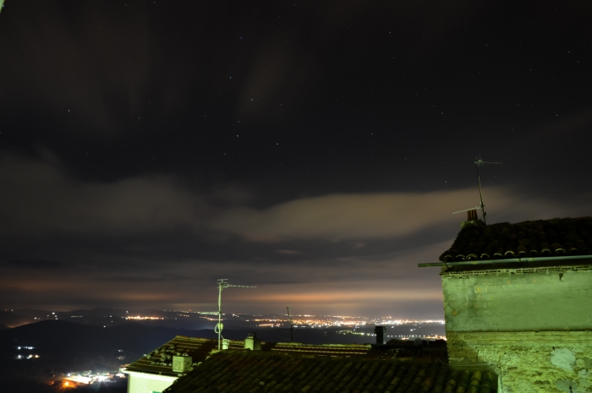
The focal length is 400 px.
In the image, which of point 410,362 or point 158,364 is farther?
point 158,364

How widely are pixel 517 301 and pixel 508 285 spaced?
431 millimetres

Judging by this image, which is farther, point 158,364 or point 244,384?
point 158,364

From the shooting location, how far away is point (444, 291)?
11.0m

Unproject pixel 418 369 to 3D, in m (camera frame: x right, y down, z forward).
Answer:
(3.28, 4.66, 10.70)

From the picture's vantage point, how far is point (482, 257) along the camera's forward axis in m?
10.7

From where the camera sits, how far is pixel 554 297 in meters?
9.88

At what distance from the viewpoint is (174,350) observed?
2238 cm

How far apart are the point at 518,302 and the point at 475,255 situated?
1.49 m

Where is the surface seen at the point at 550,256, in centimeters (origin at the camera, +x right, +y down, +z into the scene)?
(639, 150, 998)

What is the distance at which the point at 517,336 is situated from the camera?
998 cm

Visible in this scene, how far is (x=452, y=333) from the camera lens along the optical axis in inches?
418

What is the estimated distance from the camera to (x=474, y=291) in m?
10.7

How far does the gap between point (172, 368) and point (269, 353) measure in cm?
796

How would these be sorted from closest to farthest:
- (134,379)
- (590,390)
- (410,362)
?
(590,390)
(410,362)
(134,379)

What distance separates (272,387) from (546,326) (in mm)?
7191

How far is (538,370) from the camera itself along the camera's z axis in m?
9.59

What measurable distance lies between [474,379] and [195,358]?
588 inches

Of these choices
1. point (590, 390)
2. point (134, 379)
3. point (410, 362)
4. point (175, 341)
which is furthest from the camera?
point (175, 341)

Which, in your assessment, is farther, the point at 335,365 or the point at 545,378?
the point at 335,365

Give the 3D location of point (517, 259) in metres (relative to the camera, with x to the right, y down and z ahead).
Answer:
(5.73, 1.62, 10.32)

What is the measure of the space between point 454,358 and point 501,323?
1510 millimetres

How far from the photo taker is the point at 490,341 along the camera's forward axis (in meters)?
10.2
